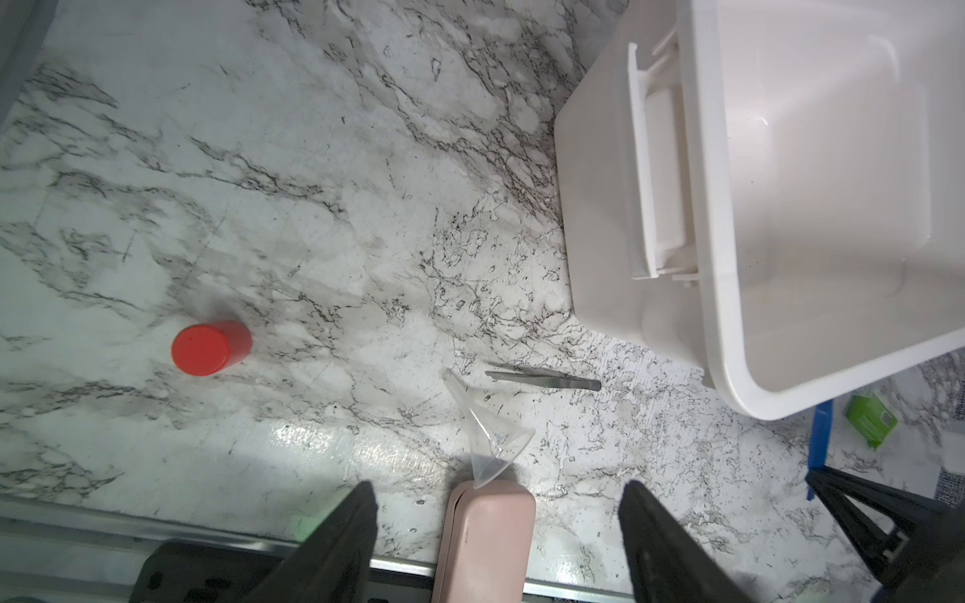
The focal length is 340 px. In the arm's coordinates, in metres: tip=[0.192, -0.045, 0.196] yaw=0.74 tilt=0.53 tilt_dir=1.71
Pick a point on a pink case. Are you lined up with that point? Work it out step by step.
Pink case: at (490, 516)
Where the gripper would land: (417, 368)
Offset right in the picture ≈ 0.051 m
Offset up in the picture ≈ -0.105 m
Picture right, in the arm's axes = (cos(yaw), sin(yaw)) = (cos(0.74), sin(0.74)) = (0.738, 0.674)
Picture up, in the arm's axes = (-sin(yaw), cos(yaw)) = (-0.674, 0.738)
Move = offset right × picture right + offset up × picture up = 0.051 × (0.738, 0.674) + (-0.105) × (-0.674, 0.738) = (0.108, -0.043) m
Goal = tip + move = (0.192, -0.045) + (0.108, -0.043) = (0.300, -0.088) m
Length of the move = √(0.108² + (-0.043)²) = 0.116 m
Lined up (within 0.02 m)? 0.116 ≥ 0.02, so no
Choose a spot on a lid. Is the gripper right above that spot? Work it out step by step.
Lid: at (199, 348)
Where the gripper would land: (417, 368)
Offset right in the picture ≈ -0.131 m
Offset up in the picture ≈ 0.026 m
Picture right, in the arm's axes = (cos(yaw), sin(yaw)) = (cos(0.74), sin(0.74)) = (0.738, 0.674)
Picture up, in the arm's axes = (-sin(yaw), cos(yaw)) = (-0.674, 0.738)
Move = offset right × picture right + offset up × picture up = -0.131 × (0.738, 0.674) + 0.026 × (-0.674, 0.738) = (-0.114, -0.069) m
Goal = tip + move = (0.192, -0.045) + (-0.114, -0.069) = (0.078, -0.114) m
Length of the move = √((-0.114)² + (-0.069)²) = 0.133 m
Lined up (within 0.02 m)? 0.133 ≥ 0.02, so no
